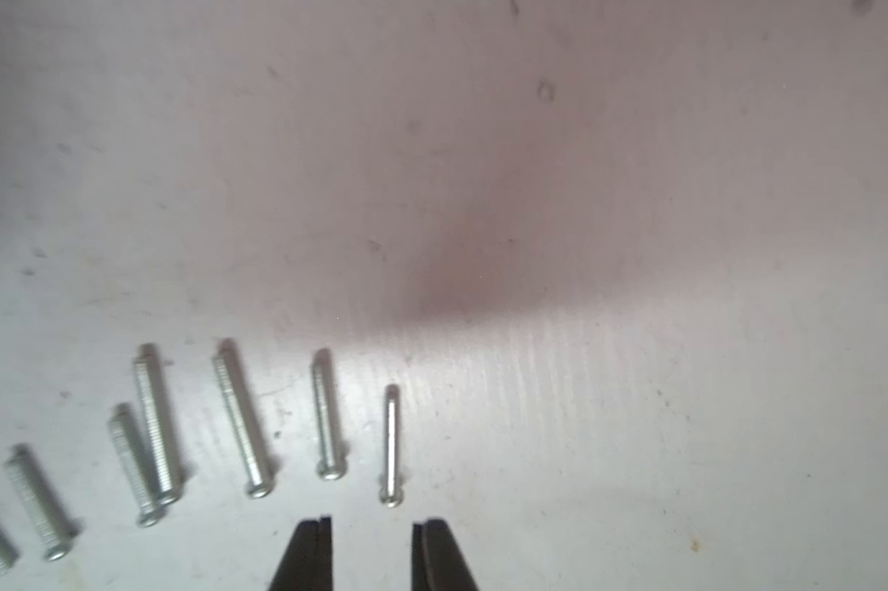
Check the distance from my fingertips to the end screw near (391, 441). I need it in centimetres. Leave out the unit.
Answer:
5.7
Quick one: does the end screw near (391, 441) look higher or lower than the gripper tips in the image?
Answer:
higher
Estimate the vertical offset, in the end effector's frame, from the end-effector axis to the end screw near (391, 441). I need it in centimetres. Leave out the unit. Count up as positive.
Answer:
-2.4
